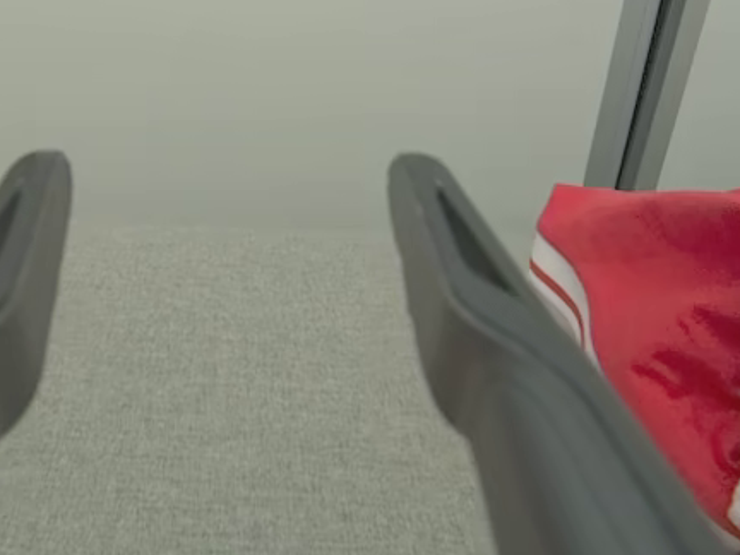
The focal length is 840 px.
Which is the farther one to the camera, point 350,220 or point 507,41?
point 350,220

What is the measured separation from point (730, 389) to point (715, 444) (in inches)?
0.66

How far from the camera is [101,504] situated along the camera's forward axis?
0.899 ft

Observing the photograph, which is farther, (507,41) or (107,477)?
(507,41)

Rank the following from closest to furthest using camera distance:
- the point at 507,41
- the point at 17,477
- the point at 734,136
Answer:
1. the point at 17,477
2. the point at 507,41
3. the point at 734,136

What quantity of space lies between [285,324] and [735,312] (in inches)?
6.93

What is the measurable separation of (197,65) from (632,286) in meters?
0.47

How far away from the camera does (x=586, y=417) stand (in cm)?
7.4

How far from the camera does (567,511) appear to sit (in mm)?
69

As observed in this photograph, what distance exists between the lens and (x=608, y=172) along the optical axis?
0.76 m

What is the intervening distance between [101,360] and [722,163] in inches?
23.79

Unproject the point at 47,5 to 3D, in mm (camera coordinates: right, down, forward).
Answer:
(-260, -217, 630)

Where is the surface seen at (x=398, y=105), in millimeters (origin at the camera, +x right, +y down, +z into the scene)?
(25, -144, 705)

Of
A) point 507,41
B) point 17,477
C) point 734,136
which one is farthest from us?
point 734,136

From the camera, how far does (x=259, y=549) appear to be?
0.27 meters

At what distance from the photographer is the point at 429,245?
91 mm

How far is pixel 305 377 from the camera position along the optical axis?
0.34 m

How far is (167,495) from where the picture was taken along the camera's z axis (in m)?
0.28

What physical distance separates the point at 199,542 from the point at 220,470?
0.097ft

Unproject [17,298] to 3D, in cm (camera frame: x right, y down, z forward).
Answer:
(-3.4, 0.2, 8.0)

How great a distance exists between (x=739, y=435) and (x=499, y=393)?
216 millimetres

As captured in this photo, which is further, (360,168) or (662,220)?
(360,168)

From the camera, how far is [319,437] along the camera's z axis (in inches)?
12.21
